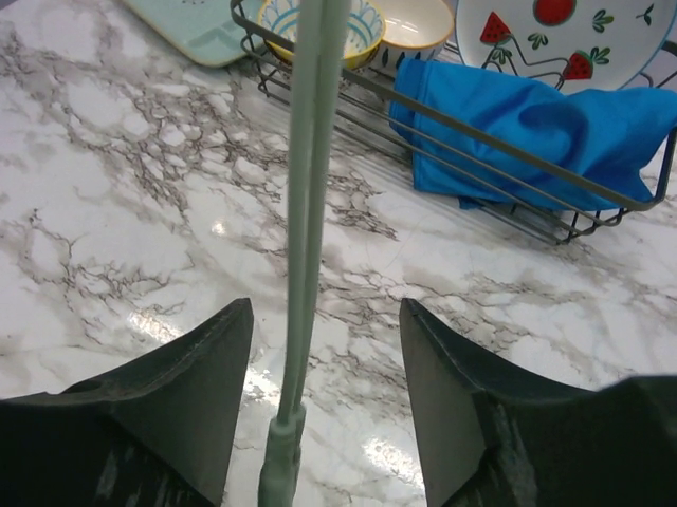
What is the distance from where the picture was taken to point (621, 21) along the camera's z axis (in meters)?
0.41

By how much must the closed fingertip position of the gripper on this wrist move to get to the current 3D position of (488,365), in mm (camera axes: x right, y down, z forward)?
(37, 4, -62)

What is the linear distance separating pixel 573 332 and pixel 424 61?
300 mm

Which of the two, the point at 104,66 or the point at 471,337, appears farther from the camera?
the point at 104,66

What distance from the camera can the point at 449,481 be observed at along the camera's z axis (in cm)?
8.4

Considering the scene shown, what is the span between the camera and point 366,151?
1.505 feet

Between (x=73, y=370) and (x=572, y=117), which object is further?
(x=572, y=117)

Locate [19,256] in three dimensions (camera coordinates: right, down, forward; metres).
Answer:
(-0.281, 0.000, 0.359)

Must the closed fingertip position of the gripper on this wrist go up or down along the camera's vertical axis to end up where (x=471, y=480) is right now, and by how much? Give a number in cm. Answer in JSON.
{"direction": "down", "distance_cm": 1.9}

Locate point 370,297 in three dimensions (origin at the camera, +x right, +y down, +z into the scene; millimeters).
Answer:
(27, 38, 380)

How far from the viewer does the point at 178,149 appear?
431 mm

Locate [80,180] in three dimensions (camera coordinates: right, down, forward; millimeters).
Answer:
(-254, -74, 401)

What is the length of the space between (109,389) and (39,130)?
46.5 cm

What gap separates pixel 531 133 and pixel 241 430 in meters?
0.35

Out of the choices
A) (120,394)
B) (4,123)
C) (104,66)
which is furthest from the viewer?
(104,66)

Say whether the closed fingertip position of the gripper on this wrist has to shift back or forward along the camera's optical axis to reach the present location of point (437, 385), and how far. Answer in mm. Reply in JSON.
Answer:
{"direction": "back", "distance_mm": 56}

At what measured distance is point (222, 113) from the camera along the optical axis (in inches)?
18.10

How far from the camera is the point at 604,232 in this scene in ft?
1.46

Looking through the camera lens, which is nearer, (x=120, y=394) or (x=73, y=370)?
(x=120, y=394)

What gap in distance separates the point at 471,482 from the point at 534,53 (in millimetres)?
511

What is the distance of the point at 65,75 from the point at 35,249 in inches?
8.79

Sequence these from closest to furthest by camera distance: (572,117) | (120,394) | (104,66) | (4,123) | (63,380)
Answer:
(120,394)
(63,380)
(572,117)
(4,123)
(104,66)

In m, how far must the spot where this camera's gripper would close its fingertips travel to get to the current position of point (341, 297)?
0.23

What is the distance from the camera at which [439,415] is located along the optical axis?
3.65 inches

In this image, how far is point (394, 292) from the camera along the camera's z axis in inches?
15.14

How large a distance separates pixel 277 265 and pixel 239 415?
13.2cm

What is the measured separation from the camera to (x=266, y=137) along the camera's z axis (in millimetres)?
451
